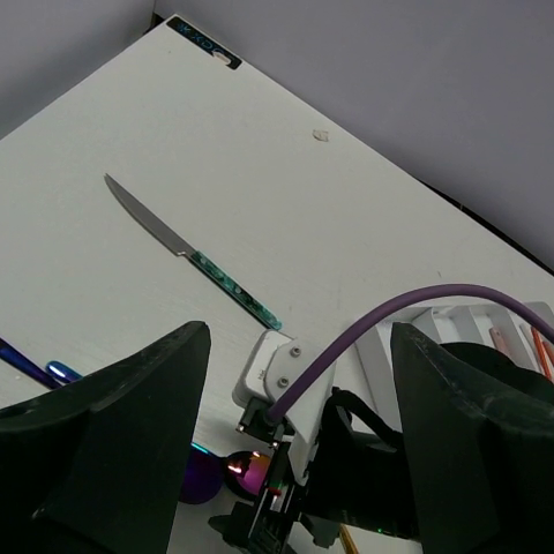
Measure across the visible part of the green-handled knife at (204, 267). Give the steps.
Real size ≈ 22.4 cm
Edges: (108, 186), (278, 329)
Apparent size = sqrt((278 - 108)^2 + (329 - 186)^2) = 222 px
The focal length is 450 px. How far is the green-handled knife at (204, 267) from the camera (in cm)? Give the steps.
Distance from the camera = focal length * real size / apparent size = 450 * 22.4 / 222 = 45.4 cm
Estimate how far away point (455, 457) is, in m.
0.082
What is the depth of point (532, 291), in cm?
74.8
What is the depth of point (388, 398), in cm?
46.4
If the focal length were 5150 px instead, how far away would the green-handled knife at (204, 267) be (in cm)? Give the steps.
Distance from the camera = focal length * real size / apparent size = 5150 * 22.4 / 222 = 519.6 cm
